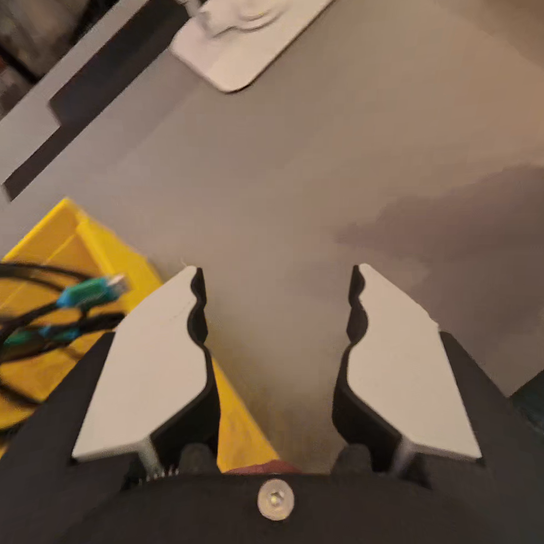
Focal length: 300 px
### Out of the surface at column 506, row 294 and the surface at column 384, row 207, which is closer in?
the surface at column 506, row 294

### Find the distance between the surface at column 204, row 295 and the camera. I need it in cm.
12.2 cm

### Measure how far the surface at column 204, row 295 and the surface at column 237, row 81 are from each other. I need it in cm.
35.5 cm

